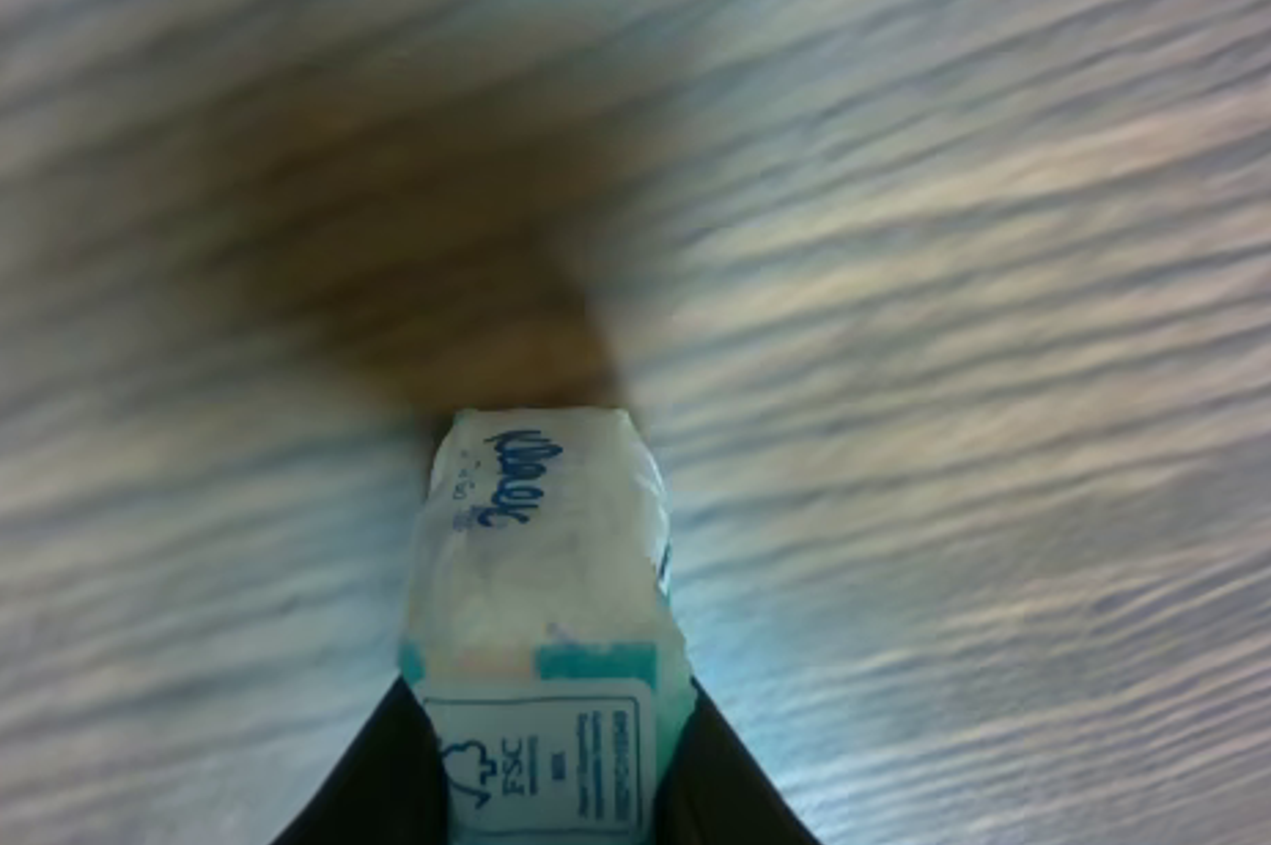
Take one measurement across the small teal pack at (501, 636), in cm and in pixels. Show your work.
True span ≈ 2.3 cm
Opposite edges: (404, 636), (679, 636)
Span in the image = 679 - 404 = 275 px
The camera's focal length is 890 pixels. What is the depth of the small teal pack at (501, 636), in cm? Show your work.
Depth = focal length · true span / span in the image = 890 · 2.3 / 275 = 7.4 cm
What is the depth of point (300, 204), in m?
0.103
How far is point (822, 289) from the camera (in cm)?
11.5
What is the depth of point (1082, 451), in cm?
12.8
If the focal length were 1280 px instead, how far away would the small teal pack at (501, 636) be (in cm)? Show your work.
Depth = focal length · true span / span in the image = 1280 · 2.3 / 275 = 10.7 cm
